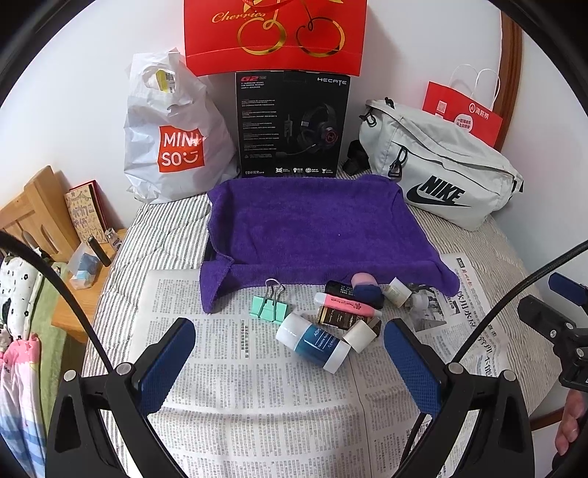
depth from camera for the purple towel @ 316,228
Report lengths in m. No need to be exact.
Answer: 0.36 m
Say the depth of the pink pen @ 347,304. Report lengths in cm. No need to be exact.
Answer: 27 cm
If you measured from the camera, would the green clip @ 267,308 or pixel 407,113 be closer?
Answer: the green clip @ 267,308
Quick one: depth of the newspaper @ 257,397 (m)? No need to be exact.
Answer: 0.20 m
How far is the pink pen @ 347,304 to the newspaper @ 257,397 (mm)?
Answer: 152 mm
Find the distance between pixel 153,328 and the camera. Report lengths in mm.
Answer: 240 mm
